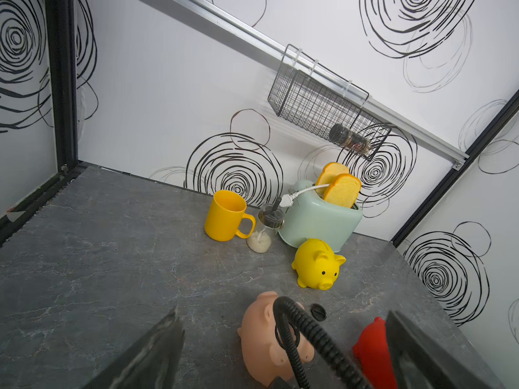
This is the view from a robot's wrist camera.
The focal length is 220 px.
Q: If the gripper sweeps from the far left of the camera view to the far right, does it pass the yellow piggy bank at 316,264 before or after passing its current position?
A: After.
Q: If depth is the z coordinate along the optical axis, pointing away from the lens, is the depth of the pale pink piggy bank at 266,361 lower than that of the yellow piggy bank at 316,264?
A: Yes.
